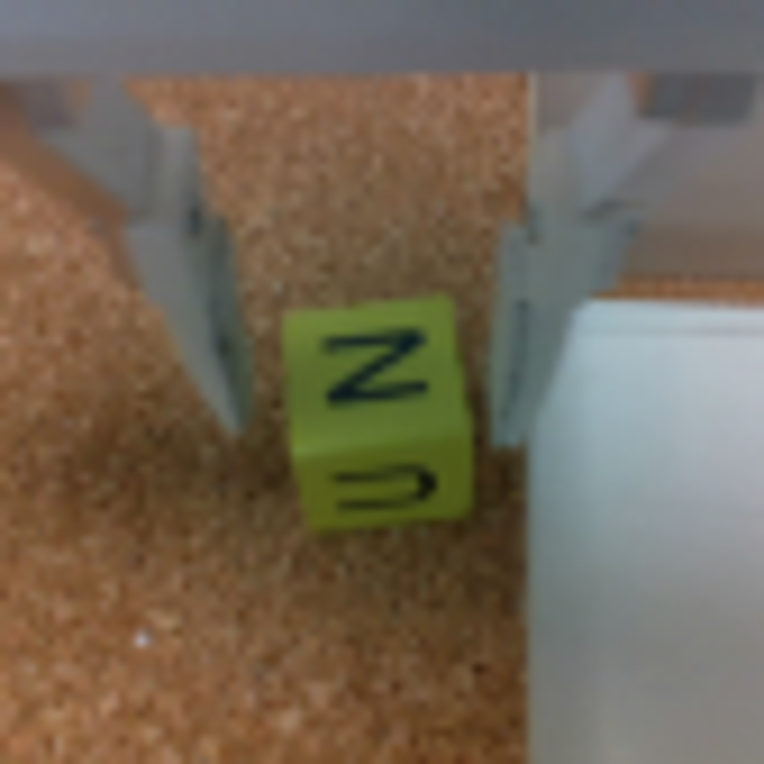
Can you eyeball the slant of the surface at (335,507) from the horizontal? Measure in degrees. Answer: ~88°
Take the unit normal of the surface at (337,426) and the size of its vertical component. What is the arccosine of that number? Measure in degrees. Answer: ~2°
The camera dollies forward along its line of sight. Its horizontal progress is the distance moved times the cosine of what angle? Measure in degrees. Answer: ~57°
